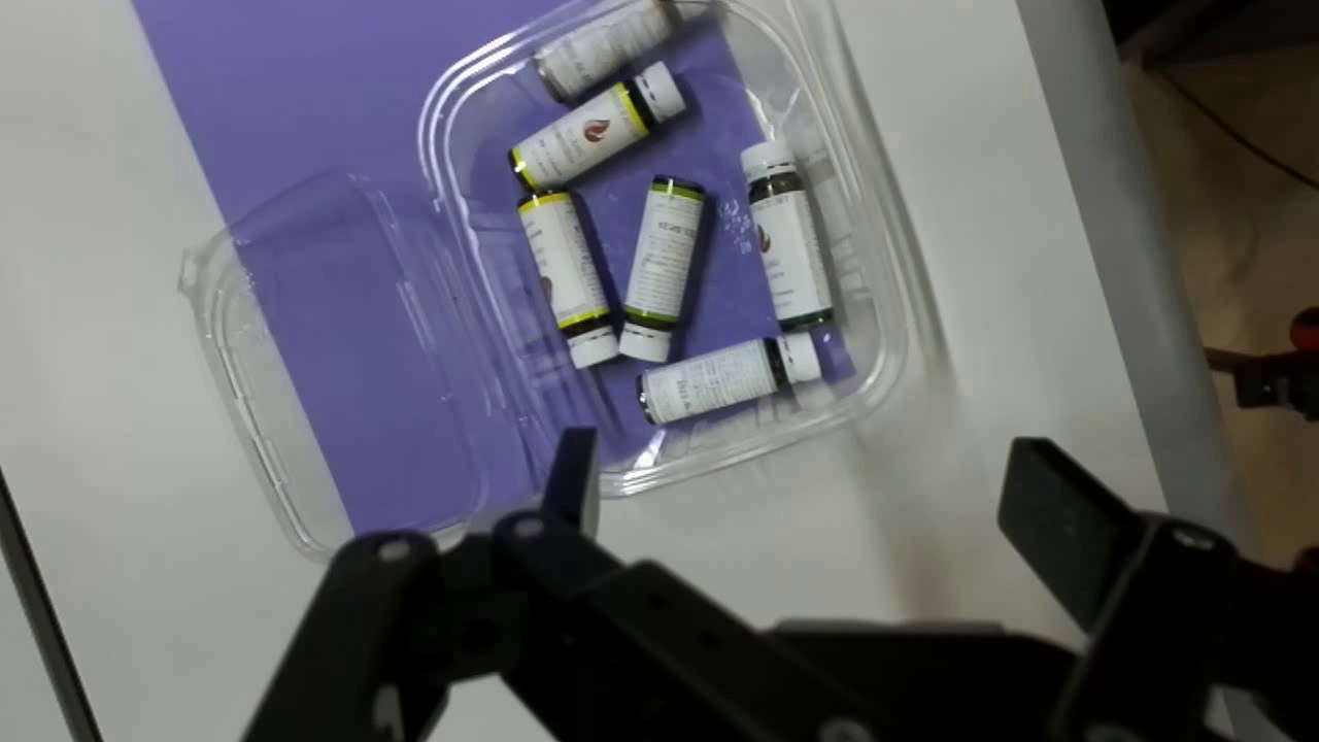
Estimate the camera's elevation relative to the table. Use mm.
The camera is at 347 millimeters.

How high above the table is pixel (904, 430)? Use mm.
Its height is 0 millimeters.

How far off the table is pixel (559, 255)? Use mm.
It's 25 millimeters up.

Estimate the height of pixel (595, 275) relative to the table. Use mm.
Its height is 18 millimeters.

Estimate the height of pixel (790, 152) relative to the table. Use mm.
Its height is 17 millimeters.

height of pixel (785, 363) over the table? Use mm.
It's 24 millimeters up.

